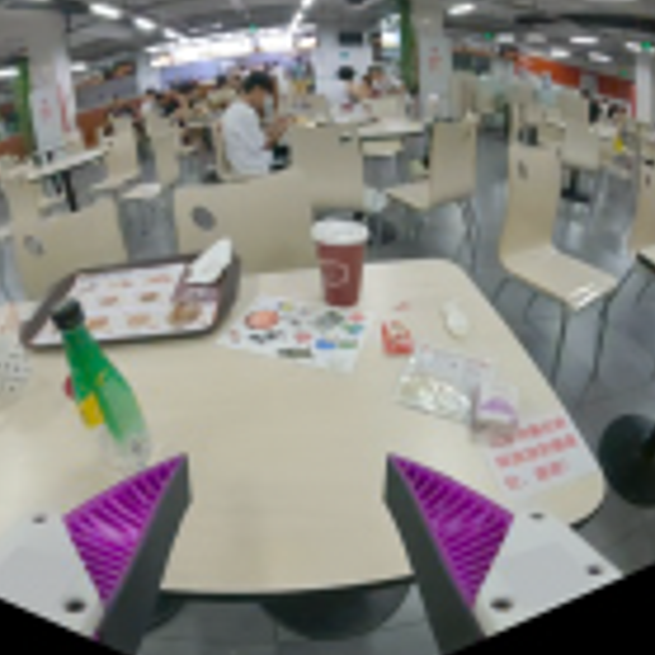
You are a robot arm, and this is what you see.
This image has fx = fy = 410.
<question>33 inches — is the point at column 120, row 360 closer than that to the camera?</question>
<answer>Yes.</answer>
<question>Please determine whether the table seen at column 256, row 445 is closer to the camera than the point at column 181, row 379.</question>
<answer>Yes.</answer>
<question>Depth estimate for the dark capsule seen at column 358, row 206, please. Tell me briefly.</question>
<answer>This photo doesn't show any dark capsule.</answer>
